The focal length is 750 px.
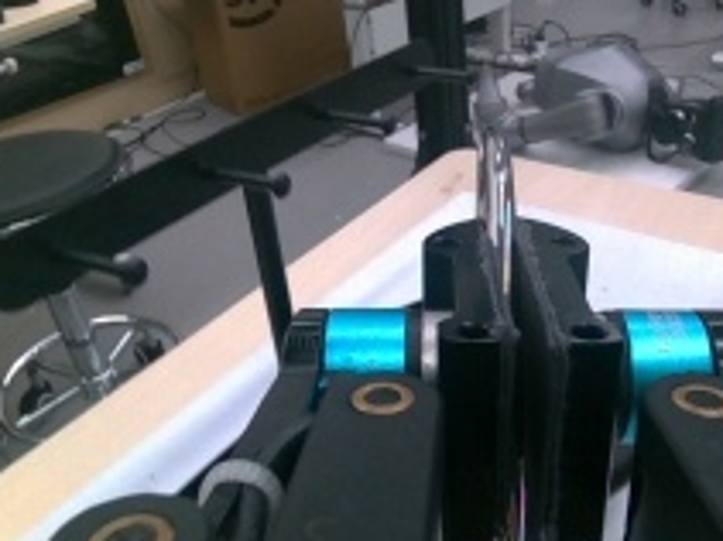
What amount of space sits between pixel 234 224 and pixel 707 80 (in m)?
1.633

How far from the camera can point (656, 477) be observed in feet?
0.228

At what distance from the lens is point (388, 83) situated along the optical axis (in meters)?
0.360

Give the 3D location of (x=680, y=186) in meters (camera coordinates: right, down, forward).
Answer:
(0.819, -0.216, 1.840)

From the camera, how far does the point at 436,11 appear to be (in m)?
1.339

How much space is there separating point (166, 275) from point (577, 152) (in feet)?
3.684

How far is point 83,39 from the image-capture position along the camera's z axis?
8.573 ft

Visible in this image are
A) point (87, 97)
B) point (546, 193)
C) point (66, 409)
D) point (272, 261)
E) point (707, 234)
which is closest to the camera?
point (272, 261)

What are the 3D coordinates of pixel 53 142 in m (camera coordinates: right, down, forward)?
(-0.471, -0.198, 1.197)

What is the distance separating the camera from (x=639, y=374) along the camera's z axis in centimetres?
8.3

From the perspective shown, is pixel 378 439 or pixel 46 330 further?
pixel 46 330

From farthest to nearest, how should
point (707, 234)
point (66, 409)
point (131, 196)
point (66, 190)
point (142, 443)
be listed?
point (66, 409) > point (66, 190) > point (707, 234) > point (142, 443) > point (131, 196)

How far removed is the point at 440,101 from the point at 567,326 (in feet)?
4.414

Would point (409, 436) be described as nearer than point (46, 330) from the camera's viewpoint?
Yes

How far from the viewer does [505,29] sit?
9.136ft

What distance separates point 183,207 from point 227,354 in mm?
249

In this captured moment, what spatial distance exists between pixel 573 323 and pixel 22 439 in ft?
4.705

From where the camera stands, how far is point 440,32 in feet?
4.461

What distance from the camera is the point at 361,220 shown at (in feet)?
2.113

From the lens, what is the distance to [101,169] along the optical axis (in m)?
1.098

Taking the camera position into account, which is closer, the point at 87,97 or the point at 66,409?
the point at 66,409

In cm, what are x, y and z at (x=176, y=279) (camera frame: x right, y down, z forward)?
(-43.7, 2.1, 183.6)

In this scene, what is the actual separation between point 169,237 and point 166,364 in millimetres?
1538
